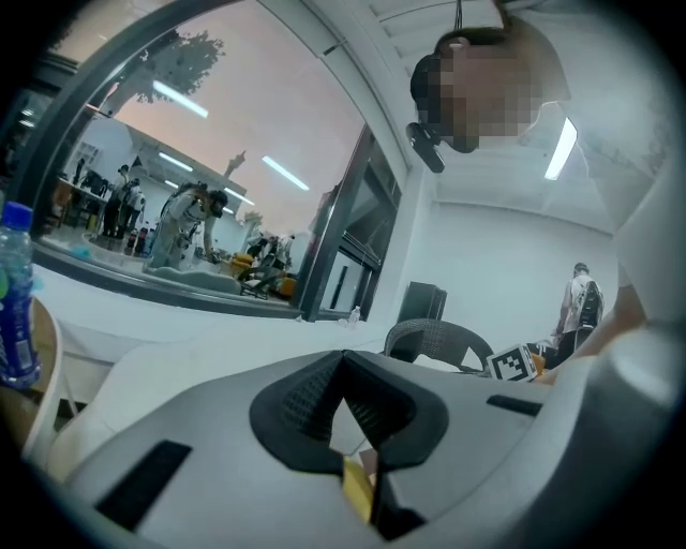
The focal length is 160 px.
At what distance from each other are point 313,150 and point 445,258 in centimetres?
250.9

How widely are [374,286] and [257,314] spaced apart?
4.655 feet

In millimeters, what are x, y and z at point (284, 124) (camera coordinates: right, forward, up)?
(-379, 846, 999)

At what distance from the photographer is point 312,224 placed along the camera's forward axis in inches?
48.07

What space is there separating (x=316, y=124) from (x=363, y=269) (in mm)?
1600

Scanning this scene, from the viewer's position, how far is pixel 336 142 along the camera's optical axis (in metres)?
1.220

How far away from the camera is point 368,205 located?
1.643m

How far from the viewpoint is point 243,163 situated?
0.747 m

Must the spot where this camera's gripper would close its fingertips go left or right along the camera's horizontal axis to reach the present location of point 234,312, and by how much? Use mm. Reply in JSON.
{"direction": "left", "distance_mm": 546}

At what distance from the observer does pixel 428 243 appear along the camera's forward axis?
265.1 cm

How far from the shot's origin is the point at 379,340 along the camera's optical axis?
5.452ft

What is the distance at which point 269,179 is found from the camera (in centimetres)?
89.0

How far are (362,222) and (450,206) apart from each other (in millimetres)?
2175

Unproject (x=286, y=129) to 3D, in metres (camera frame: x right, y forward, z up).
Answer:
(-0.367, 0.869, 0.976)

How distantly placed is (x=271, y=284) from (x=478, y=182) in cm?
332.3

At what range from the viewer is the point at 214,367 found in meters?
0.327

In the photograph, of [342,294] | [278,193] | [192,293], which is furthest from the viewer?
[342,294]

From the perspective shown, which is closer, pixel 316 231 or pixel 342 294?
pixel 316 231

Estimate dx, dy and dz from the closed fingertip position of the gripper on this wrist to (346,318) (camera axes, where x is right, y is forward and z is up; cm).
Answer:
(5.6, 149.8, -42.9)

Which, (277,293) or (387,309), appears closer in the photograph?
(277,293)

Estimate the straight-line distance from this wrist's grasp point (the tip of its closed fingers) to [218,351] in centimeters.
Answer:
51.6

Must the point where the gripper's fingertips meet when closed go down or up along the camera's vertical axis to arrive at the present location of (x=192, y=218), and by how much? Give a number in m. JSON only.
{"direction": "up", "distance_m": 0.319}

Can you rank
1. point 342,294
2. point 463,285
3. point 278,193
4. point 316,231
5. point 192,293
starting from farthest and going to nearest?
point 463,285 > point 342,294 > point 316,231 > point 278,193 > point 192,293

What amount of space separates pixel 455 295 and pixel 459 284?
18.8 centimetres

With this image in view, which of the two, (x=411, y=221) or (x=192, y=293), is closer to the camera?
(x=192, y=293)

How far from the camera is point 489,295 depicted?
6.467 feet

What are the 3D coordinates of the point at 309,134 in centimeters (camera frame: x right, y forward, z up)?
(-23.7, 100.8, 104.4)
